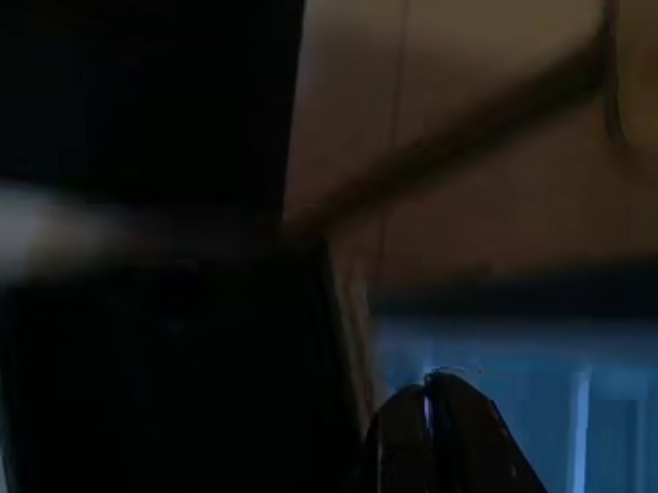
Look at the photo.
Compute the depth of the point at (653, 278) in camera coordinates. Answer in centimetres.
Roughly 25.8 centimetres
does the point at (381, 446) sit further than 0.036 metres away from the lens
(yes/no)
Yes
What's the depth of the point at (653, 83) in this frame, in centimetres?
Roughly 39.7 centimetres
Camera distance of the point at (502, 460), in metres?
Roughly 0.079 metres
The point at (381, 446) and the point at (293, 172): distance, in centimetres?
Roughly 102.8 centimetres
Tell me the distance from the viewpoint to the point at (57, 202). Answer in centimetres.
Roughly 93.4 centimetres
